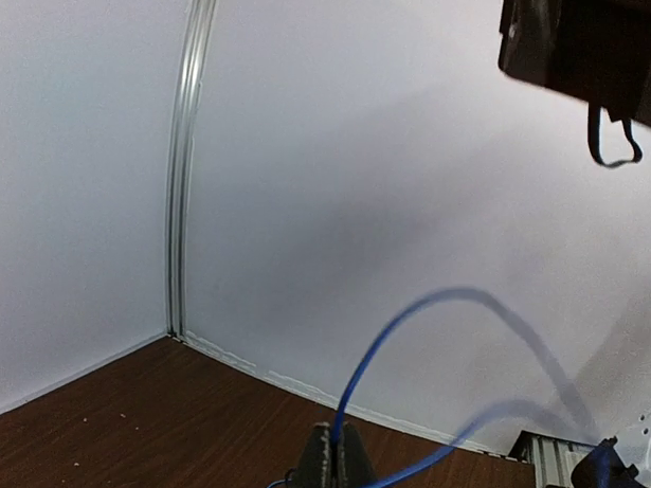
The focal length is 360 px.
The surface at (x=448, y=322) has a depth from the camera of 494 millimeters.
Between the surface at (x=106, y=307) and the surface at (x=248, y=472), the distance is 383 millimeters.
Relative to the camera, the surface at (x=514, y=355) sits at a depth of 459 millimeters.
